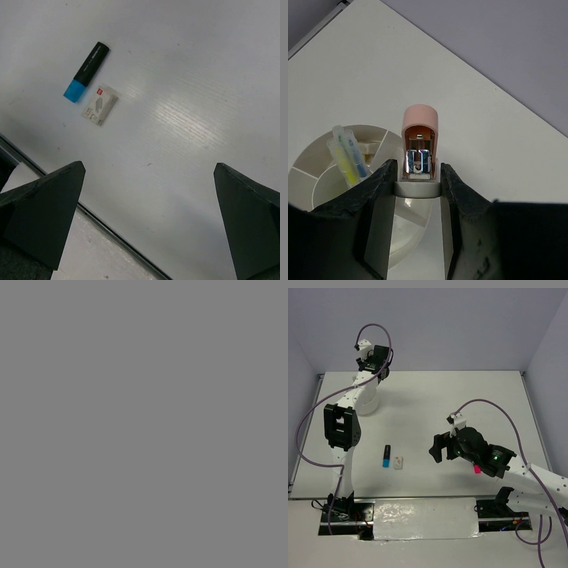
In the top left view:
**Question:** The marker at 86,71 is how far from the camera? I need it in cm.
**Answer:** Around 36.2 centimetres

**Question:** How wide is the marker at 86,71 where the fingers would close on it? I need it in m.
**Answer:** Around 0.025 metres

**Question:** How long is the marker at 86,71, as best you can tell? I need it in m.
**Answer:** Around 0.103 metres

